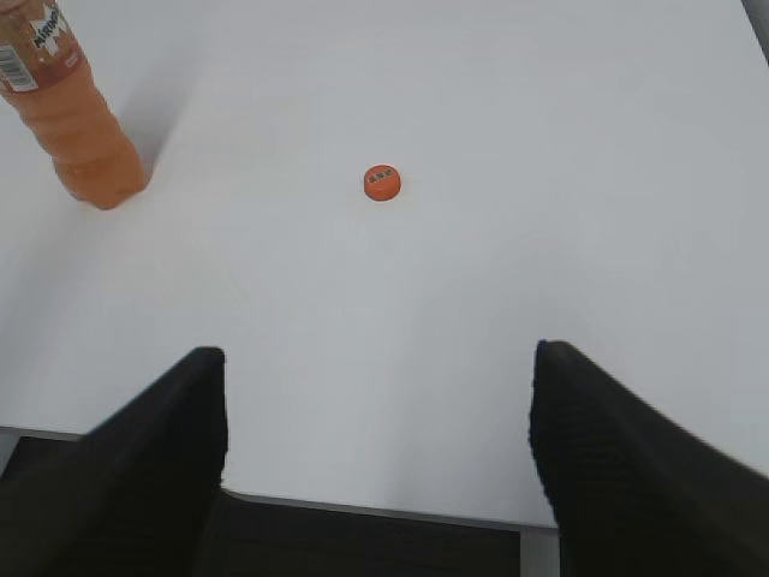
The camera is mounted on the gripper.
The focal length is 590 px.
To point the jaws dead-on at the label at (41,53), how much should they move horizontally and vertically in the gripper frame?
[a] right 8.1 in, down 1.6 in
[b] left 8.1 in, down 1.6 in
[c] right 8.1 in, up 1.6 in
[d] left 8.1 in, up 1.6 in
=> d
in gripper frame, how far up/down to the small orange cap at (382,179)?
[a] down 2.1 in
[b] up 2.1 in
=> a
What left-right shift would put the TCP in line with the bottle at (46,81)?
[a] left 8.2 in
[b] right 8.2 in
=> a
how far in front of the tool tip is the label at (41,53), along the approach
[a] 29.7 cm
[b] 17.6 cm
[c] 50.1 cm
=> a
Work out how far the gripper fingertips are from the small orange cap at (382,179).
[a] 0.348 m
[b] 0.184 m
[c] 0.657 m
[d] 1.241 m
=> a
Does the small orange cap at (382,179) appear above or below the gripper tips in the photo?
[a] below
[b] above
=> b
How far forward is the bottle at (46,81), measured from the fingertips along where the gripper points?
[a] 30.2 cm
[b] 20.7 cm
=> a
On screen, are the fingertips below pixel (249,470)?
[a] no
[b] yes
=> a
